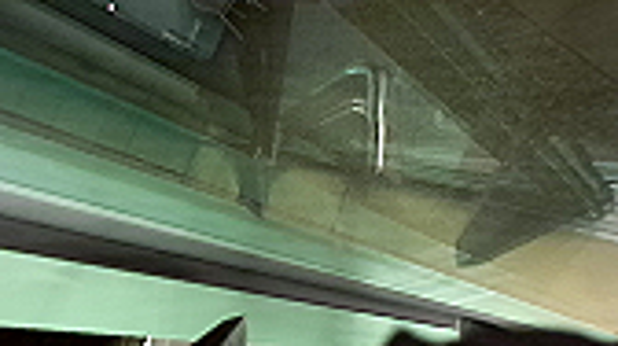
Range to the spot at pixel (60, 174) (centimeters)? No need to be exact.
15 centimeters
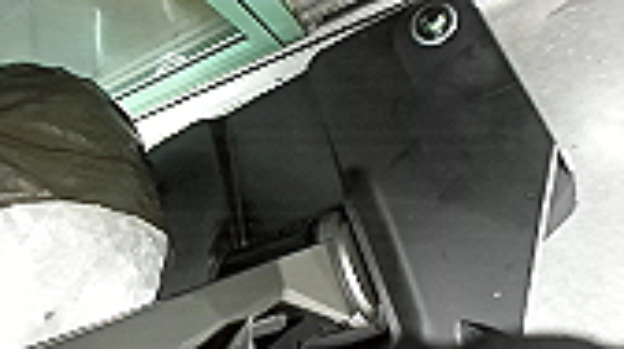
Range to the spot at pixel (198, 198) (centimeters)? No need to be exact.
55 centimeters
